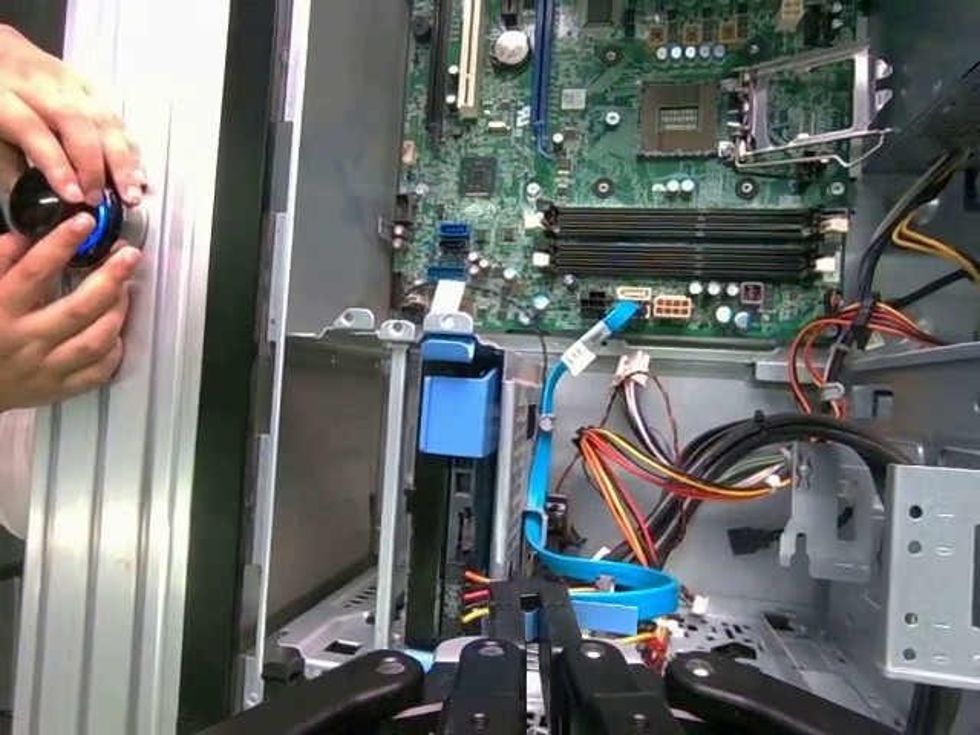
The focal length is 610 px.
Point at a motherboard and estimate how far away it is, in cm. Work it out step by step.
Position in the image: (604, 152)
Endpoints: (401, 163), (847, 172)
Apparent size = √((847 − 401)² + (172 − 163)²) = 446 px
Physical size ≈ 24.1 cm
Distance = focal length × physical size / apparent size = 610 × 24.1 / 446 = 33.0 cm
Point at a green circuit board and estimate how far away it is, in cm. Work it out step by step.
Position in the image: (484, 175)
Endpoints: (403, 154), (845, 174)
Apparent size = √((845 − 403)² + (174 − 154)²) = 442 px
Physical size ≈ 24.0 cm
Distance = focal length × physical size / apparent size = 610 × 24.0 / 442 = 33.1 cm
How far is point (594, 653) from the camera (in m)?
0.111
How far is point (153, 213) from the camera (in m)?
0.414
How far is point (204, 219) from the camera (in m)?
0.407
